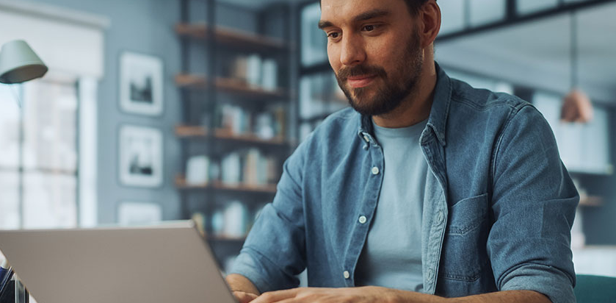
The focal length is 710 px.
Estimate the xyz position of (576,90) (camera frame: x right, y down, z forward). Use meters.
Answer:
(2.22, -0.50, 5.93)

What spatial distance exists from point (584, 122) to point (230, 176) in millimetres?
2894

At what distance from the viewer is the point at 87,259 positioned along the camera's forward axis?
0.78m

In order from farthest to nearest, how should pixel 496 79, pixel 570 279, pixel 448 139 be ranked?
pixel 496 79 → pixel 448 139 → pixel 570 279

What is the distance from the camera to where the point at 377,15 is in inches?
50.7

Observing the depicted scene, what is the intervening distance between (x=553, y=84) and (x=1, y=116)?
640 centimetres

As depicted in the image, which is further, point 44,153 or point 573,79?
point 573,79

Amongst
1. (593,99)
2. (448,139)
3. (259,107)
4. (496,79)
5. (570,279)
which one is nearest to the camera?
(570,279)

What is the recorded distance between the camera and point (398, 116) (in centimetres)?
144

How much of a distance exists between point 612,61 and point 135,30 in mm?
5486

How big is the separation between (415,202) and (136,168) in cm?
433

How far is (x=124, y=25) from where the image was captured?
18.0 feet

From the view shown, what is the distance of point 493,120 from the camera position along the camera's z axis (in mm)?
1275

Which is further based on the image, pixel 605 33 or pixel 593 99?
pixel 593 99

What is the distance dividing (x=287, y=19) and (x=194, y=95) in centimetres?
104

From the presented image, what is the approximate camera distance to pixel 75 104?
5215mm

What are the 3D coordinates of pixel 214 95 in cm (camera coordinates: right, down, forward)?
(-74, -44, 560)

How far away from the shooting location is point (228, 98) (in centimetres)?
608

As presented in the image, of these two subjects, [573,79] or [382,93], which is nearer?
[382,93]

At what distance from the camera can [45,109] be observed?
503 cm

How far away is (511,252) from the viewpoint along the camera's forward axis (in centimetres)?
111

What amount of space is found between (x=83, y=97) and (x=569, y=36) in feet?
15.8

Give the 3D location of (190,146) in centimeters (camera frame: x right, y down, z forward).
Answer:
(-96, -4, 579)
